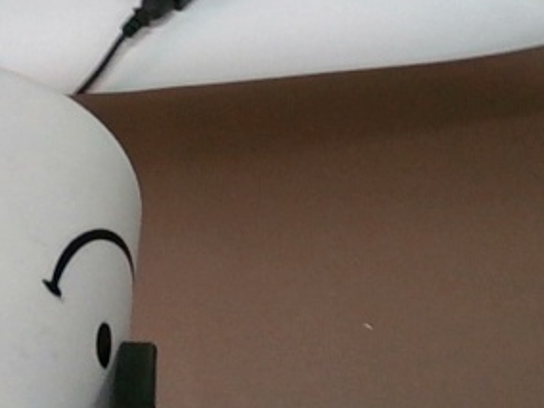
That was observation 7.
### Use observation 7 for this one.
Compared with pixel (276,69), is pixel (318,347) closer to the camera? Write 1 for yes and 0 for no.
1

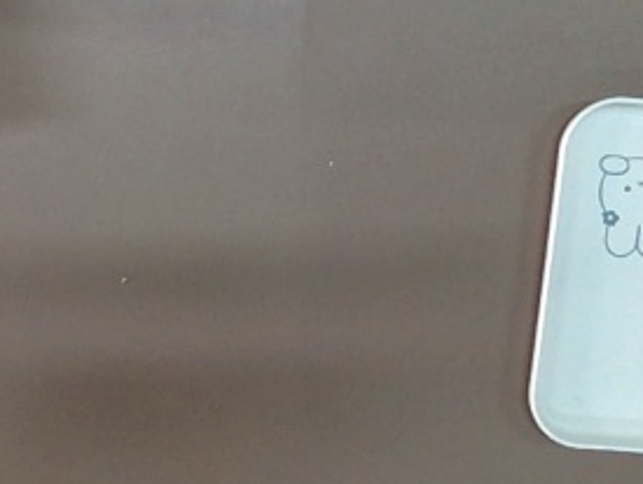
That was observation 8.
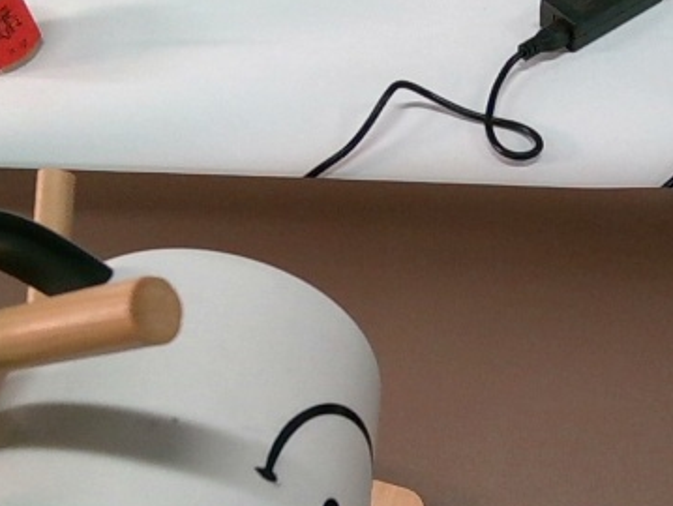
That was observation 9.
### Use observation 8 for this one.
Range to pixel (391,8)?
About 21.9 in

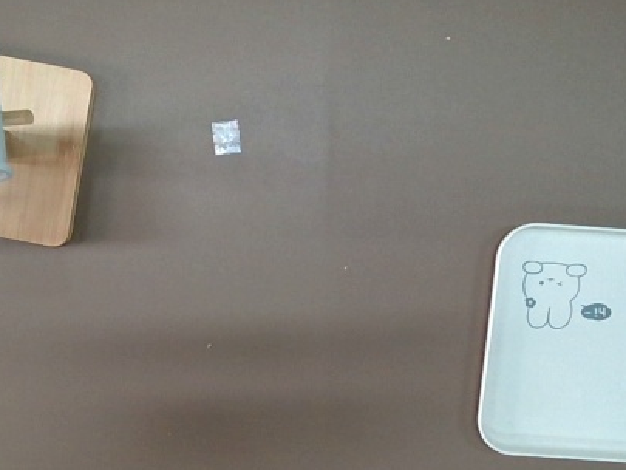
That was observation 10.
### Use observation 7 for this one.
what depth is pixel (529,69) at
About 23.7 in

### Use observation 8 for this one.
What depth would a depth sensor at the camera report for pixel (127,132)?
About 21.4 in

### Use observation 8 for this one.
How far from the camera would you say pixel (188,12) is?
About 21.2 in

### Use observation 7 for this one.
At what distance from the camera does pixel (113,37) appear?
About 23.1 in

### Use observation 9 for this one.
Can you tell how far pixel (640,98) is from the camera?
About 21.9 in

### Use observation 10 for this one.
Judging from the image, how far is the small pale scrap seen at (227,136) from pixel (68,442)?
About 13.0 in

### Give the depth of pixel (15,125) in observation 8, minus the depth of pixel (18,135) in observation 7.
15.2 in

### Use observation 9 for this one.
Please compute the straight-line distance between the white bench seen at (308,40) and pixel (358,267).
About 9.9 in

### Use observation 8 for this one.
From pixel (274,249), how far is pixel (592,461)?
About 9.8 in

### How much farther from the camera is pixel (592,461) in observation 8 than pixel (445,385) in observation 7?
5.6 in

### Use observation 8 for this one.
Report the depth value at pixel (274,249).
About 22.4 in

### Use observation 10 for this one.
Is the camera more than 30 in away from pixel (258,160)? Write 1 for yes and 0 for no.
0

